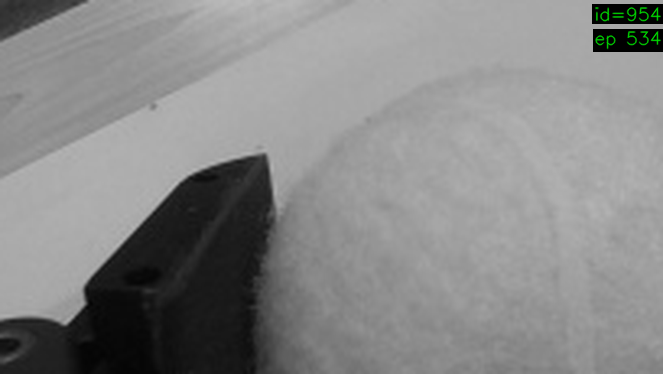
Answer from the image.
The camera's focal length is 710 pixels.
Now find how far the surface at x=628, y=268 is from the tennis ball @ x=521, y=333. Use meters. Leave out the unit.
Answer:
0.015
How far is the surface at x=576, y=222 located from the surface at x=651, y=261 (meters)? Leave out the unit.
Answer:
0.010
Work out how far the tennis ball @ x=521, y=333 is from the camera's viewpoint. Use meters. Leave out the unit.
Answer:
0.073
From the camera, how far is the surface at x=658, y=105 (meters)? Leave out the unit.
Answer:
0.295
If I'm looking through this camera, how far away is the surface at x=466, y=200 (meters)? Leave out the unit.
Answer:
0.081
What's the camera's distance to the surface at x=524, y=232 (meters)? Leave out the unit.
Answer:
0.077
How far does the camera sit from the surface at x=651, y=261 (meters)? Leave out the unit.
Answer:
0.075
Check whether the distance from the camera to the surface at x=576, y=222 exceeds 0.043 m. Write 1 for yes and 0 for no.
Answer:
1
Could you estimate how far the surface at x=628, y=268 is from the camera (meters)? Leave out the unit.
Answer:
0.074
